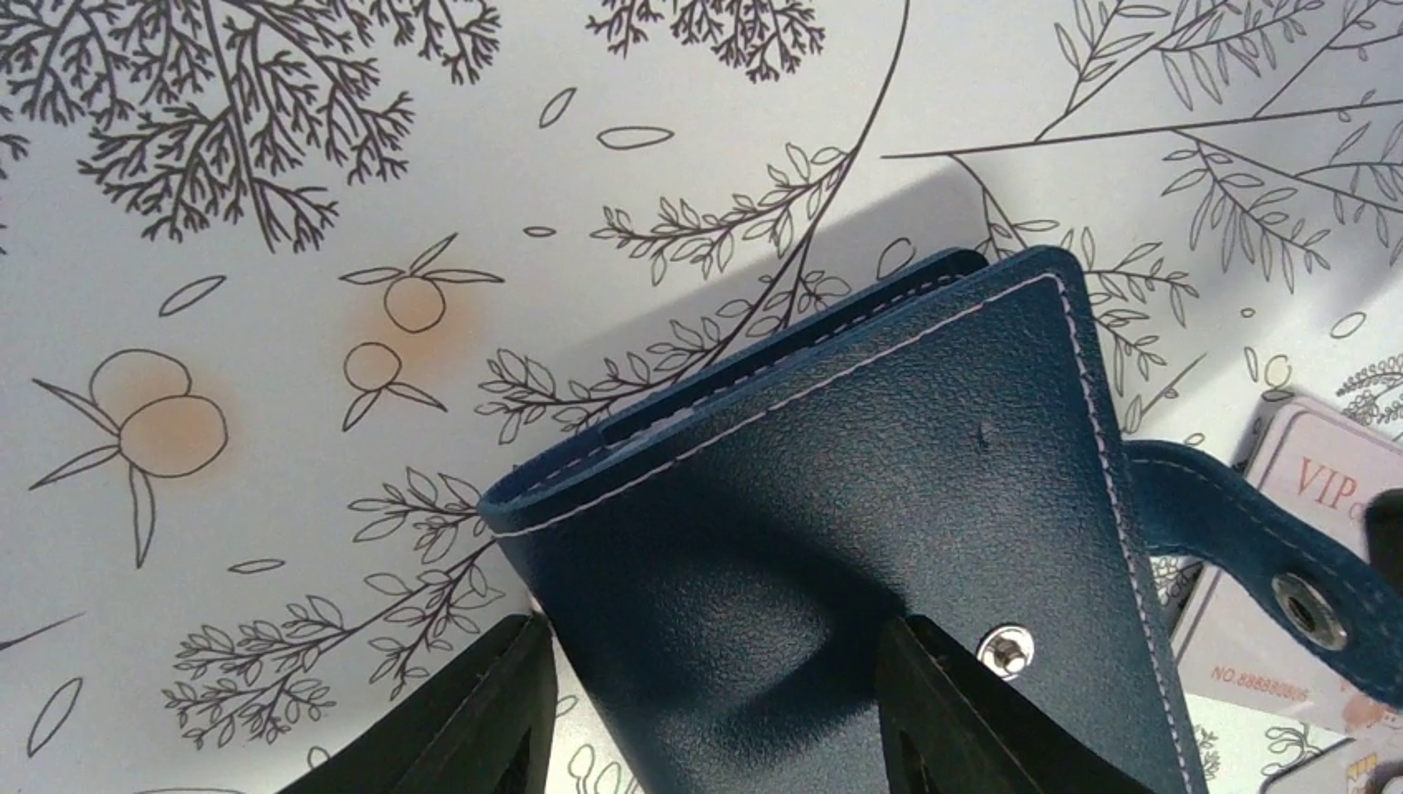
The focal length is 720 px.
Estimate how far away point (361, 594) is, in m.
0.090
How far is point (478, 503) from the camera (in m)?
0.086
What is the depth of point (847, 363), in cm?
8.5
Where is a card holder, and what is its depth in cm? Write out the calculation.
Pixel: (859, 497)
Edges: (622, 750), (1207, 458)
Size in the image = sqrt((1207 - 622)^2 + (750 - 458)^2) = 654 px
Physical size: about 8.8 cm
Depth = focal length * physical size / size in the image = 720 * 8.8 / 654 = 9.7 cm
